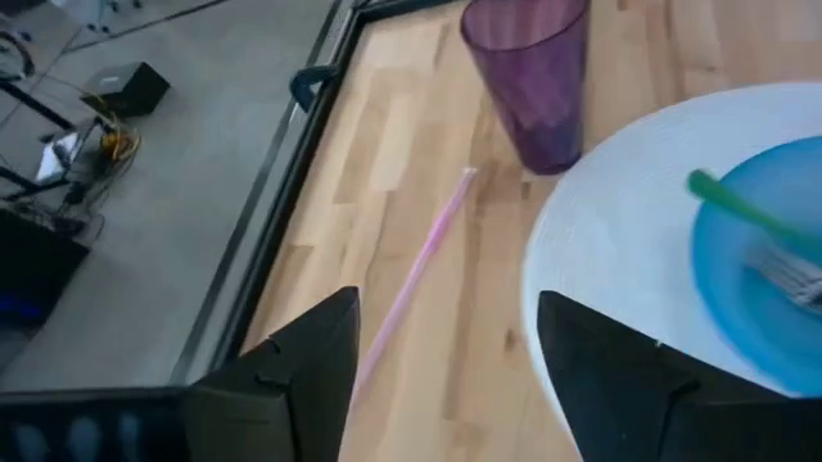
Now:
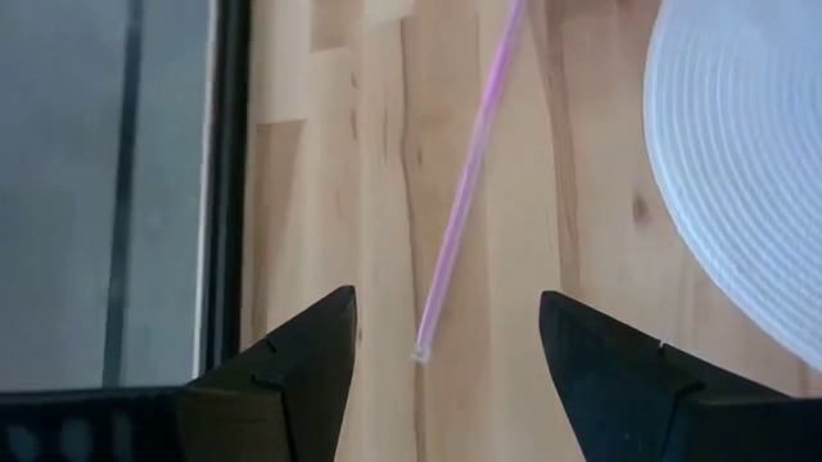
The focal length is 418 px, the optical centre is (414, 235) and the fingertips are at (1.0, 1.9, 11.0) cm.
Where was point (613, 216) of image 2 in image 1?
[492, 340]
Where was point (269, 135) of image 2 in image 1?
[292, 253]
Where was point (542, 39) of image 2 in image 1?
[471, 213]
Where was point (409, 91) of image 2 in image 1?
[382, 237]
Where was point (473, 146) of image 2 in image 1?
[411, 277]
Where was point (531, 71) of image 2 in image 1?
[459, 232]
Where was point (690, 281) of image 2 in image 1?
[530, 404]
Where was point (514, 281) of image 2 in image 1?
[417, 376]
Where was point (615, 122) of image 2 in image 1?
[507, 278]
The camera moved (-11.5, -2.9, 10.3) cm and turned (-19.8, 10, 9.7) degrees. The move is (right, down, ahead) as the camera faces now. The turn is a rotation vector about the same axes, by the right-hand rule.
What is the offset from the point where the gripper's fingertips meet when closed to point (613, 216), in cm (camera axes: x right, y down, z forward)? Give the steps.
Same point in image 1: (492, 340)
Lens distortion: small
With the camera's turn undone = (492, 340) rotated by (19.8, -10, -9.7) degrees = (421, 185)
Parallax in x = 421 − 613 = -192 px
Pixels from centre = 421 − 414 = 7 px
Depth = (focal length × move right − pixels from centre × move ahead) / parallax = (418 × (-11.5) − 7 × 10.3) / (-192) = (-4807 − 72.1) / (-192) = -4879.1 / (-192) = 25.4 cm
Right of the camera = (x − centre x) × depth / focal length = (613 − 414) × 25.4 / 418 = 12.1 cm
Down from the camera = (y − centre y) × depth / focal length = (216 − 235) × 25.4 / 418 = -1.2 cm
From the fingertips = (right, down, depth) − fingertips = (12.1, -1.2, 25.4) − (1.0, 1.9, 11.0) = (11.1, -3.1, 14.4) cm
If I closed now, would that point be between the fingertips? no
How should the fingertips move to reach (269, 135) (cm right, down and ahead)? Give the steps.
Same point in image 1: (292, 253)
Lens distortion: small
With the camera's turn undone = (292, 253) rotated by (19.8, -10, -9.7) degrees = (193, 131)
Parallax in x = 193 − 269 = -76 px
Pixels from centre = 193 − 414 = -221 px
Depth = (focal length × move right − pixels from centre × move ahead) / parallax = (418 × (-11.5) − (-221) × 10.3) / (-76) = (-4807 − (-2276.3)) / (-76) = -2530.7 / (-76) = 33.3 cm
Right of the camera ≈ -11.7 cm
Down from the camera ≈ -8.0 cm
From the fingertips = (right, down, depth) − fingertips = (-11.7, -8.0, 33.3) − (1.0, 1.9, 11.0) = (-12.7, -9.9, 22.3) cm
If I closed now, would that point be between the fingertips? no
